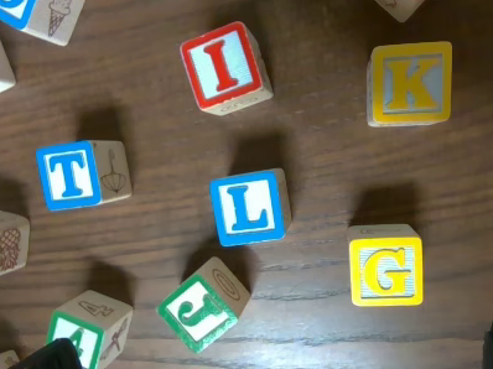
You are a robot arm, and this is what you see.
Side to side, the width of the yellow cube at pixel column 385, row 245 is about 3.0 cm.
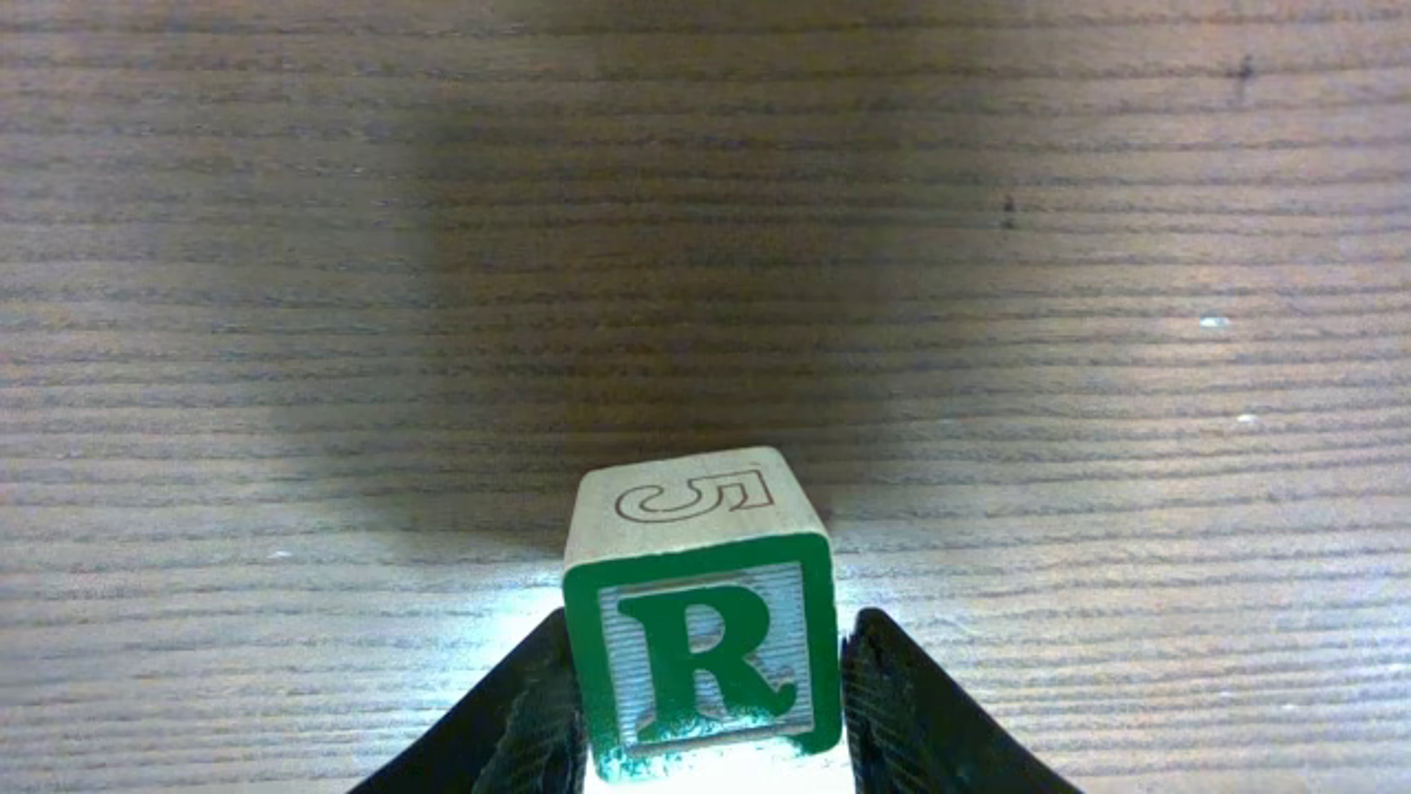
Side to side, the width of the cube at pixel column 697, row 561 is about 3.0 cm.
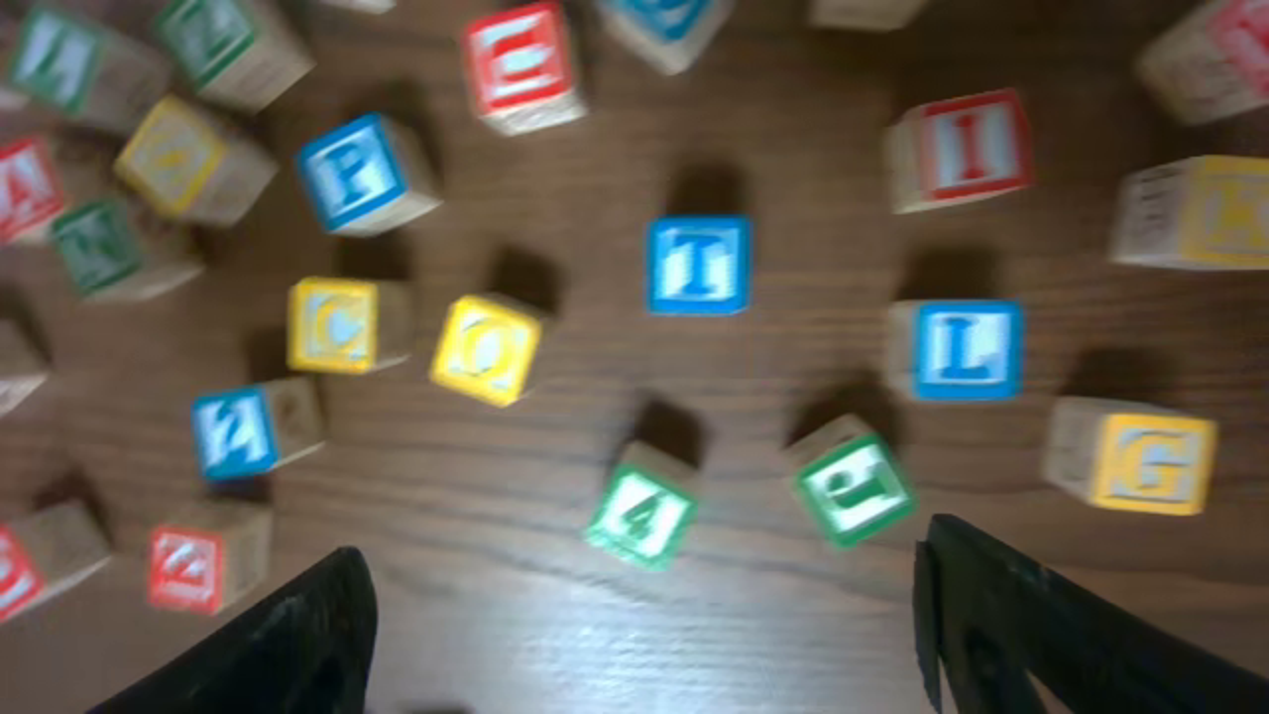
Side to side, the width of the green block at pixel column 853, row 488 is about 3.1 cm.
